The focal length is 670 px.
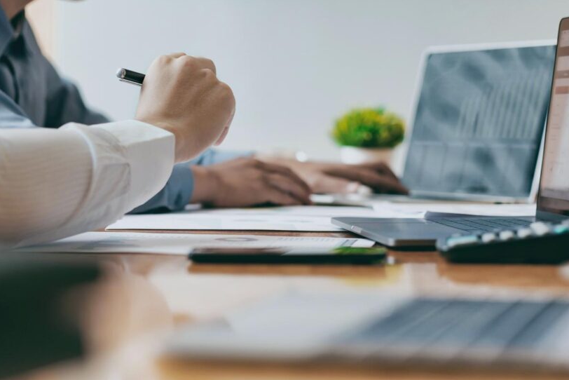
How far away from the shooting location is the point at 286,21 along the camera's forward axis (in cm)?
273

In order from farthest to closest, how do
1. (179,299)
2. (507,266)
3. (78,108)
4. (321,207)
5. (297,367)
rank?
1. (78,108)
2. (321,207)
3. (507,266)
4. (179,299)
5. (297,367)

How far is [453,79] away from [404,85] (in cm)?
146

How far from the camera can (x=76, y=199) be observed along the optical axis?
1.66ft

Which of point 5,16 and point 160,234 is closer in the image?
point 160,234

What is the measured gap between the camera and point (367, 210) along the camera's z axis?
0.89 m

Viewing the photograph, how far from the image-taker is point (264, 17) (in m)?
2.74

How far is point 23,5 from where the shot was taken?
1.07m

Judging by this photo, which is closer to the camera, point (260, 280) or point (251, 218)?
point (260, 280)

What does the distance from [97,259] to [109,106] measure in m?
2.47

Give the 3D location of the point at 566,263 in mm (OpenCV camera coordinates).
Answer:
(191, 50, 460)

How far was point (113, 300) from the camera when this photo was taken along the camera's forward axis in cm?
32

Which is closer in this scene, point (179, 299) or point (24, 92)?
point (179, 299)

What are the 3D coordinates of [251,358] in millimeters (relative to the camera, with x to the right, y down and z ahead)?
(-11, 55, 220)

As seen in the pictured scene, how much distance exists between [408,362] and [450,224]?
44 centimetres

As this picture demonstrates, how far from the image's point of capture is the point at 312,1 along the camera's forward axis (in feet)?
8.93

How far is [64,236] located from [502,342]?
0.41 m

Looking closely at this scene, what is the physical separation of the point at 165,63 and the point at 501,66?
2.26 feet

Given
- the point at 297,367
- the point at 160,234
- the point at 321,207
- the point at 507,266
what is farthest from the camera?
the point at 321,207

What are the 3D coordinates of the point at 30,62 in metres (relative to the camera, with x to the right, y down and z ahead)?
(-0.41, -0.21, 1.10)

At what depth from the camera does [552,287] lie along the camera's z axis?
1.21 ft

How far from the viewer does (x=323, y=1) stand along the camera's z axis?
2716mm

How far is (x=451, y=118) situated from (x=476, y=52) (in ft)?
0.41
